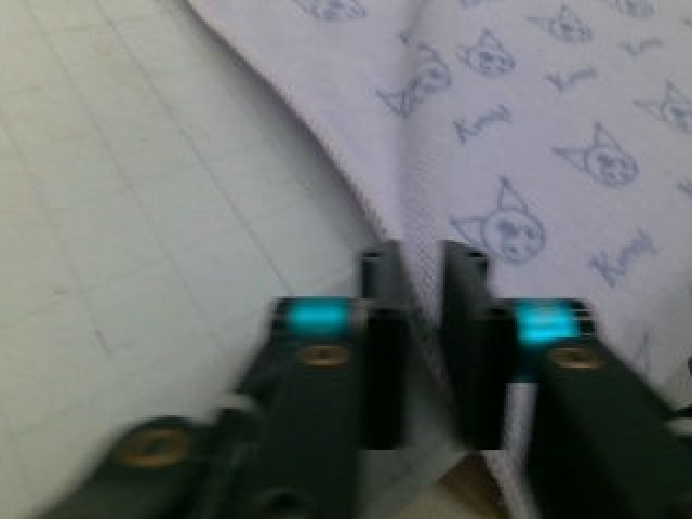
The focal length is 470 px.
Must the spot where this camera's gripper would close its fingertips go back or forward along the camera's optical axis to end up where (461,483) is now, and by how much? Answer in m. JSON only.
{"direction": "back", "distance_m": 0.028}

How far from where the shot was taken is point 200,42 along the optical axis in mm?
163

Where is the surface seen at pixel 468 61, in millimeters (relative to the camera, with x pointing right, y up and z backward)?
(45, 73, -170)

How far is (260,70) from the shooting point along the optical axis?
14.9 centimetres

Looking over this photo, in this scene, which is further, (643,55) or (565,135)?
(643,55)

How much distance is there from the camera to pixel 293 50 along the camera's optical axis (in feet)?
0.517

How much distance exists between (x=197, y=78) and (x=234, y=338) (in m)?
0.091

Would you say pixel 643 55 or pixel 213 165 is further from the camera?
pixel 643 55

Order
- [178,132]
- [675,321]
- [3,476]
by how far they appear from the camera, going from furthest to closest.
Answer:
1. [178,132]
2. [675,321]
3. [3,476]

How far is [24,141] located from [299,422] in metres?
0.120

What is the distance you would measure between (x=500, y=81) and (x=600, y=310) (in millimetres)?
97

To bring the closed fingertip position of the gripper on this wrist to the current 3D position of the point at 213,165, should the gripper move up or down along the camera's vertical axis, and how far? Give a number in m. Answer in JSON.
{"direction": "up", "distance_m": 0.034}

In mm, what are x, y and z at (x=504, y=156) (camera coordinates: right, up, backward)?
(50, 32, -145)

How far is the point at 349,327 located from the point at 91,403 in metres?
0.058

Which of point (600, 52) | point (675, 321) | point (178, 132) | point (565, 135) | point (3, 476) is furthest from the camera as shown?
point (600, 52)

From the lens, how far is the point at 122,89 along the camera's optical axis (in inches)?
5.73

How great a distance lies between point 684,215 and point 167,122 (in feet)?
0.537

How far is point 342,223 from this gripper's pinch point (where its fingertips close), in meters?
0.026

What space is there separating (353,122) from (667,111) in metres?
0.132

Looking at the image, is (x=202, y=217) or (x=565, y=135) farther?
(x=565, y=135)

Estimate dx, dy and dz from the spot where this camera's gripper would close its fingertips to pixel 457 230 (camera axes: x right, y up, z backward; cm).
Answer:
(1.2, 1.5, -0.5)

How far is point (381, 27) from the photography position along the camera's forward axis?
173 millimetres

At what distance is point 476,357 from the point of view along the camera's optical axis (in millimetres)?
74

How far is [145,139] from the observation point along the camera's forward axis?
13.6 cm

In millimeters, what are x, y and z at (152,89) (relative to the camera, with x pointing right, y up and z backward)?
(-59, 52, -147)

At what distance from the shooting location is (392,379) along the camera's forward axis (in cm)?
7.6

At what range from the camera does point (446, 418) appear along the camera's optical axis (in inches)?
3.51
